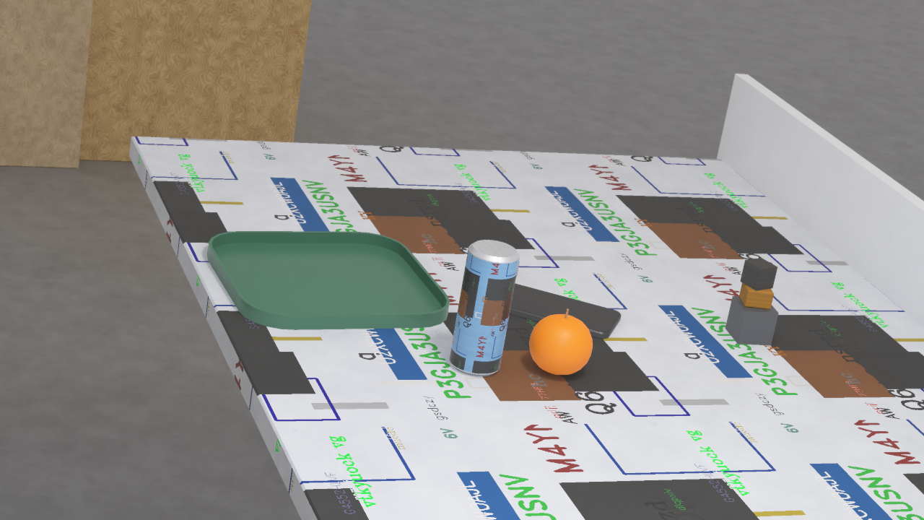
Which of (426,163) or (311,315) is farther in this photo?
(426,163)

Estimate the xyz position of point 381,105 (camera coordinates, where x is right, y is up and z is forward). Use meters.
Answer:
(-0.214, 0.412, 5.154)

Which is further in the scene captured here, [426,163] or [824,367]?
[426,163]

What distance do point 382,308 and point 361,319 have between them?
0.196 feet

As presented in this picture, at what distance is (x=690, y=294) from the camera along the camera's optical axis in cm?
229.9

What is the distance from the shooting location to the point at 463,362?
6.527 feet

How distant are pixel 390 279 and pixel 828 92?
4.018 metres

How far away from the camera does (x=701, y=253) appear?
2431 millimetres

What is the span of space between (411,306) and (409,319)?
0.173 feet

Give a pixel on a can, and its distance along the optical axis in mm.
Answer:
(484, 308), 1962 mm

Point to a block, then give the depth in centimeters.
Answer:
(751, 323), 217.5 centimeters

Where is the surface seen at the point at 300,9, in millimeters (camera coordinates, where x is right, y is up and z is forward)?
(-370, 574, 4439)

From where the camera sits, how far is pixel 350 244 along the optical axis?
2268 mm

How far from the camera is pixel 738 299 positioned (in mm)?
2197

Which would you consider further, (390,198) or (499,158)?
(499,158)

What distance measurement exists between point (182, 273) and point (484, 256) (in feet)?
6.757

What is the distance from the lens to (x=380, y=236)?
227.2cm

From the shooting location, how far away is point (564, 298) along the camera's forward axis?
7.229ft

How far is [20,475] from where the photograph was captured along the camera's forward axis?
121.30 inches
